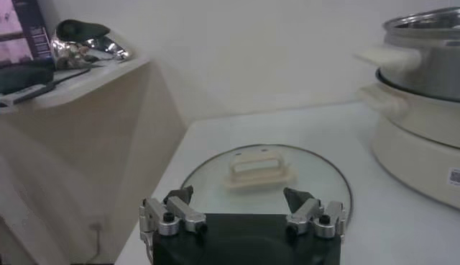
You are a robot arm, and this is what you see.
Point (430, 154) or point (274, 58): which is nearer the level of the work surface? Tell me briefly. It's point (430, 154).
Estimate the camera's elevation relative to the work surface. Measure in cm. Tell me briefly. The camera is at 27.3cm.
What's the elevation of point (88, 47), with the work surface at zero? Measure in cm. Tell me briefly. Its height is 24.4cm.
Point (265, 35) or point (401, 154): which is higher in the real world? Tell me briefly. Point (265, 35) is higher.
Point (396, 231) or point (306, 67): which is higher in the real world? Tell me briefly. Point (306, 67) is higher.
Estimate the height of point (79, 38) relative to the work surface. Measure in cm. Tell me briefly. Its height is 26.6cm.
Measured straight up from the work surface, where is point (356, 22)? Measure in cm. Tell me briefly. Its height is 19.5cm.
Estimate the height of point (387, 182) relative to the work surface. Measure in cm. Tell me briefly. It's 0.0cm up.
